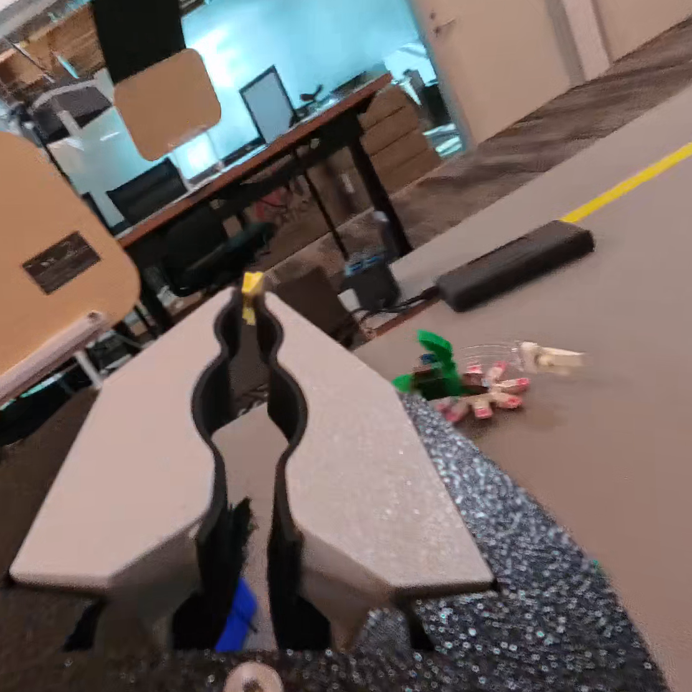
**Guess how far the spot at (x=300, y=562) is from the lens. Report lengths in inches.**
2.8 in.

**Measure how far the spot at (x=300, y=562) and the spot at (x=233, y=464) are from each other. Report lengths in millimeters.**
394 mm

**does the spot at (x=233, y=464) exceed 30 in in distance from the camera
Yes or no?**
no

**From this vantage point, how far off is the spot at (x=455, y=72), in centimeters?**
The spot at (x=455, y=72) sits about 405.2 cm away.

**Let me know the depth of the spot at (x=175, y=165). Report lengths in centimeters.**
Depth: 259.6 cm.

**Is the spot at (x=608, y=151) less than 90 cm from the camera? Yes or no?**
yes

